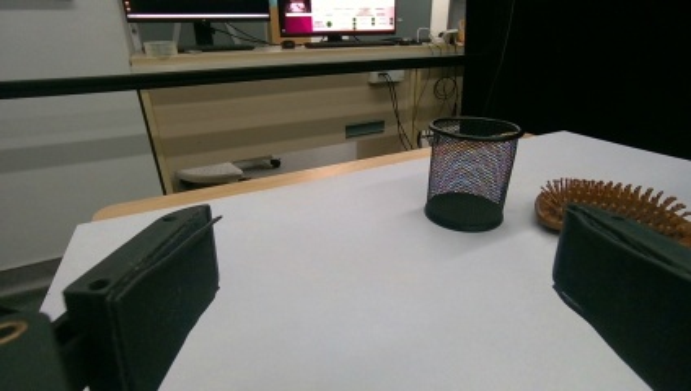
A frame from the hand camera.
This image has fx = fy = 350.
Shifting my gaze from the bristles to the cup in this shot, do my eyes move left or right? left
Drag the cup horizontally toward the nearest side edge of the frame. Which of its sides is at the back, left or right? left
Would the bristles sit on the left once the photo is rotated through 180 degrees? yes
